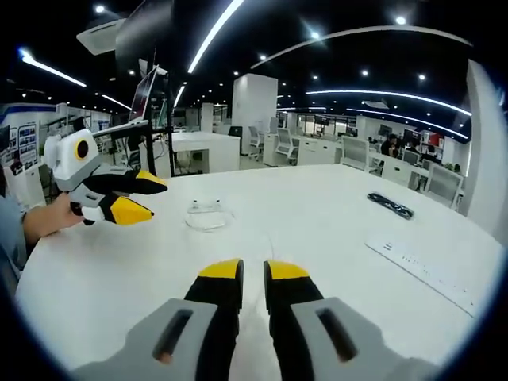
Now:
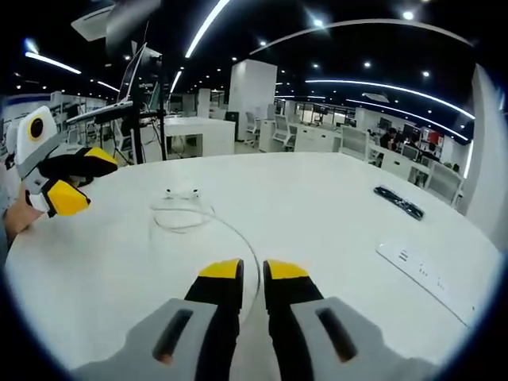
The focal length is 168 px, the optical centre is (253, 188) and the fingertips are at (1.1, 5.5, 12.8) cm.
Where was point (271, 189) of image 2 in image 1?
[279, 199]
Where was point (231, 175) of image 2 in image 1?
[244, 188]
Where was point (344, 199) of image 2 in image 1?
[339, 205]
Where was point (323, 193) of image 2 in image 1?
[322, 200]
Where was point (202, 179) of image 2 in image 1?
[220, 192]
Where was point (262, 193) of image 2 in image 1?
[271, 202]
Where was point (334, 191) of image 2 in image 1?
[331, 199]
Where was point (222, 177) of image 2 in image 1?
[237, 190]
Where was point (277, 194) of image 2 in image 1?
[284, 203]
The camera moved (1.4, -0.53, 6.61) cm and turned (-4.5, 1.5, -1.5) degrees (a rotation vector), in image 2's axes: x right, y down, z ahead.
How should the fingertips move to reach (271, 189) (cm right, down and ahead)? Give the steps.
In image 1: (279, 199)
Lens distortion: small
Without the rotation = (279, 199) rotated by (4.5, -1.5, 1.5) degrees = (274, 186)
Shift in x = 274 - 271 = 3 px, too small to triangulate
Depth ≈ 30.3 cm
Right of the camera ≈ 3.4 cm
Down from the camera ≈ 0.2 cm
From the fingertips = (right, down, depth) - fingertips = (3.4, 0.2, 30.3) - (1.1, 5.5, 12.8) = (2.3, -5.3, 17.5) cm
Between the fingers? no
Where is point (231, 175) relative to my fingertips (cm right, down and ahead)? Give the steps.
In image 1: (244, 188)
Lens distortion: small
Without the rotation = (244, 188) rotated by (4.5, -1.5, 1.5) degrees = (240, 174)
Shift in x = 240 - 231 = 9 px, too small to triangulate
Depth ≈ 35.0 cm
Right of the camera = (x - centre x) * depth / focal length = (231 - 253) * 35.0 / 168 = -4.6 cm
Down from the camera = (y - centre y) * depth / focal length = (175 - 188) * 35.0 / 168 = -2.7 cm
From the fingertips = (right, down, depth) - fingertips = (-4.6, -2.7, 35.0) - (1.1, 5.5, 12.8) = (-5.7, -8.2, 22.2) cm
Between the fingers? no
